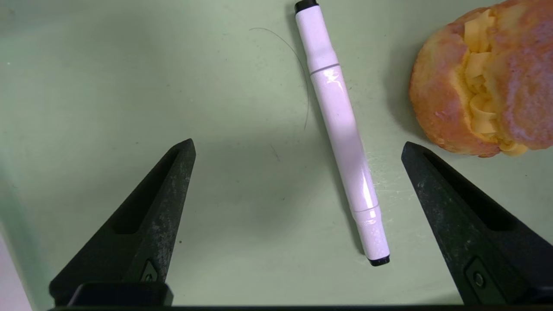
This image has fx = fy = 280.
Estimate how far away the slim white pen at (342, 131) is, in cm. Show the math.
Physical size ≈ 1.6 cm
Edges: (328, 136), (357, 128)
Apparent size = √((357 − 328)² + (136 − 128)²) = 30 px
Depth = focal length × physical size / apparent size = 280 × 1.6 / 30 = 14.9 cm
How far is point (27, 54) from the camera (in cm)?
15.7
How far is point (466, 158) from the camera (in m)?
0.168
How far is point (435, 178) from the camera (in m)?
0.097
